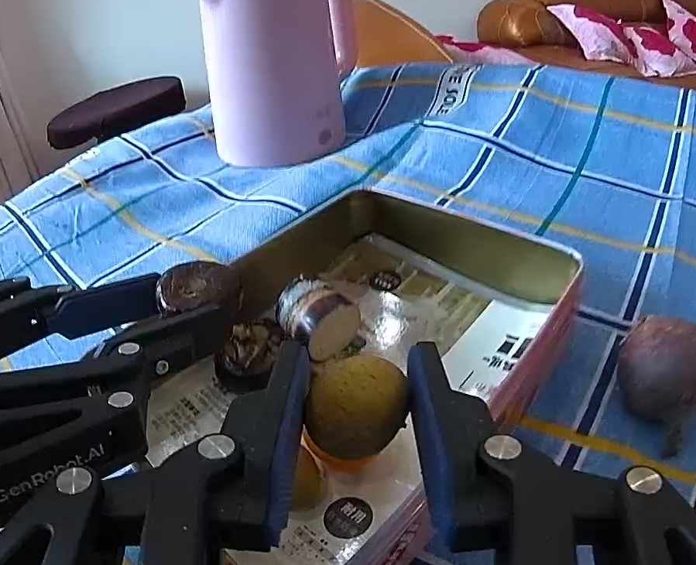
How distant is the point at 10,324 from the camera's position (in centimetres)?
14.9

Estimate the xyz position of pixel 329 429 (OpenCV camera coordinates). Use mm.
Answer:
(-4, 35, 108)

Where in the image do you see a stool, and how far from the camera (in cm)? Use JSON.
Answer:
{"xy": [114, 107], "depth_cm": 159.8}

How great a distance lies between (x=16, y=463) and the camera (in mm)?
83

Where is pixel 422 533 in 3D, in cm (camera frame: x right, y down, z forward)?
(2.5, 8.7, 14.6)

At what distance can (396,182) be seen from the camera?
0.377 metres

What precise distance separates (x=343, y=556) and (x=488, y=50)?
1.534 m

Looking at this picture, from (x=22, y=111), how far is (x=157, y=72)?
67.9 cm

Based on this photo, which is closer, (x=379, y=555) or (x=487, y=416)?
(x=487, y=416)

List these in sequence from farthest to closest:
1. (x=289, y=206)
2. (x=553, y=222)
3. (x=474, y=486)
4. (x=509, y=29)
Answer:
1. (x=509, y=29)
2. (x=289, y=206)
3. (x=553, y=222)
4. (x=474, y=486)

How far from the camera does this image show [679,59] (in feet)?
6.030

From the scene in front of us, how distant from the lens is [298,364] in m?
0.111

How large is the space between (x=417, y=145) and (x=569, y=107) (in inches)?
5.86

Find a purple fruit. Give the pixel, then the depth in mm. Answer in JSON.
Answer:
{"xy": [668, 364], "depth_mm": 157}

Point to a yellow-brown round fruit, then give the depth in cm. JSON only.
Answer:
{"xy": [355, 409], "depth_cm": 10.7}

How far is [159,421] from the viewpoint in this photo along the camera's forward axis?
0.213 m

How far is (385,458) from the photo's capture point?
0.620ft

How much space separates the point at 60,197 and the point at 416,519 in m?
0.429

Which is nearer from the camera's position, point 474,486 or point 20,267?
point 474,486

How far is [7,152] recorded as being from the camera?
5.245 feet
